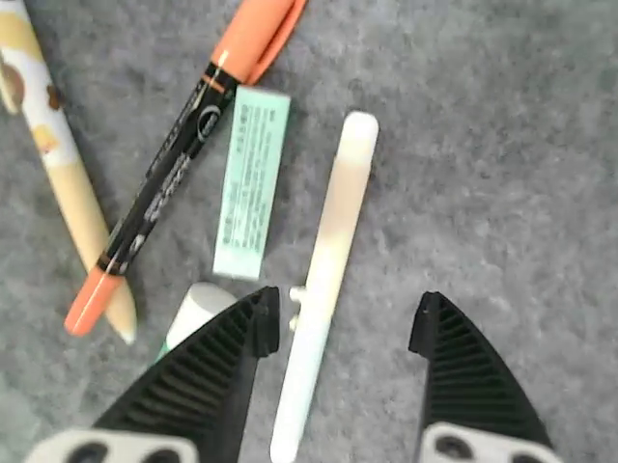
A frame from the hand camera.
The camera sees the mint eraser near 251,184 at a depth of one hundred thirty-nine millimetres.
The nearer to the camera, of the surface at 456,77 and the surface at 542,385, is the surface at 456,77.
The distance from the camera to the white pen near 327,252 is one hundred forty-eight millimetres.
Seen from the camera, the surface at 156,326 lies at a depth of one hundred seventy millimetres.
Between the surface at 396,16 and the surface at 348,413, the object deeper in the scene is the surface at 348,413.
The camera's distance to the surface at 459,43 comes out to one hundred forty millimetres.
